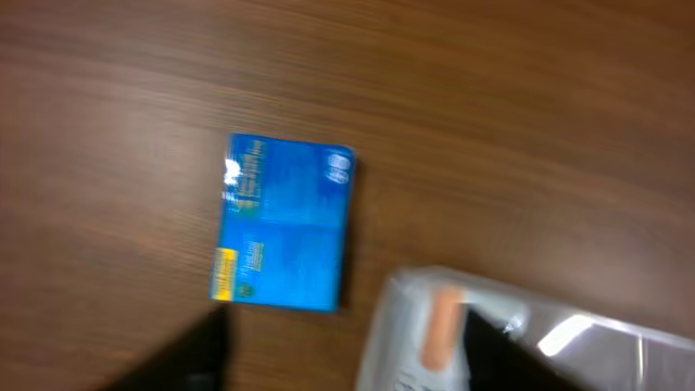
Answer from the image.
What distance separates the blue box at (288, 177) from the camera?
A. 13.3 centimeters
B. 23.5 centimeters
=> B
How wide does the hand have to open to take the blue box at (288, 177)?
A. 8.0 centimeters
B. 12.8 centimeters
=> A
